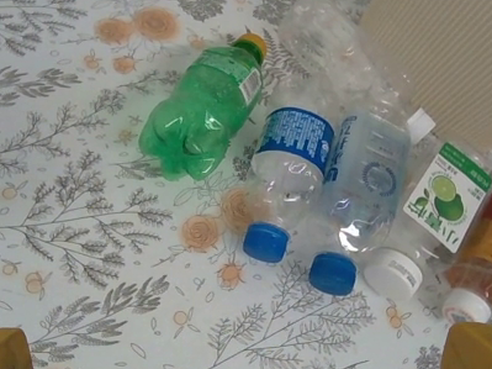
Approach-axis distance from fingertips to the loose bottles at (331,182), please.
The loose bottles at (331,182) is 256 mm ahead.

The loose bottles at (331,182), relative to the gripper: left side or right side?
That's right.

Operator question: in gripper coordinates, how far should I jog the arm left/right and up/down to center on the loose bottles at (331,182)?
The gripper should go 73 mm right and 93 mm down.

